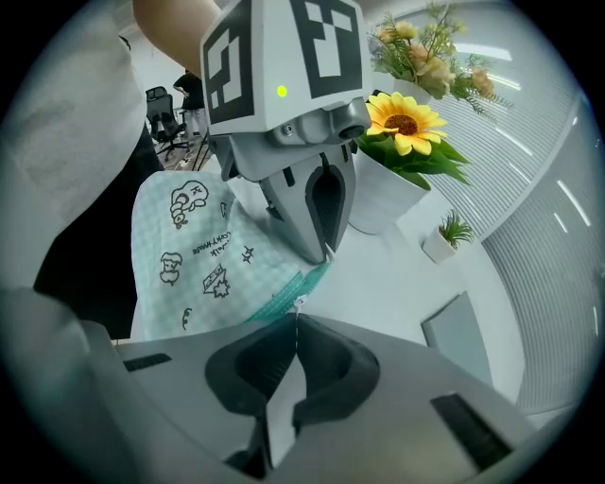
Looking at this photo, would you say the white pot located at (x=377, y=202) is nearer to the camera than the spot at pixel (x=306, y=169)? True or false?
false
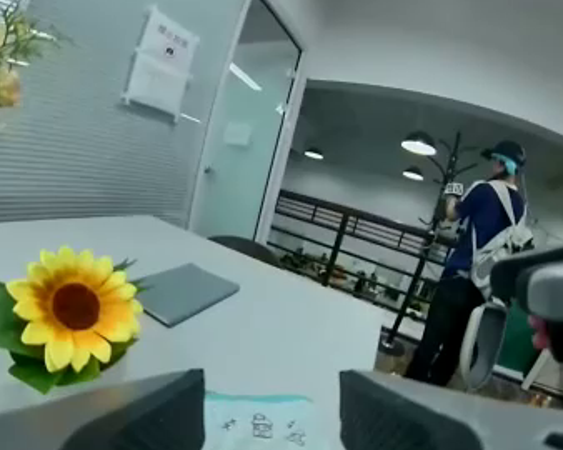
Looking at this photo, would you say the spot at pixel (x=117, y=124) is nearer to the camera than the spot at pixel (x=200, y=79)? True or false?
true
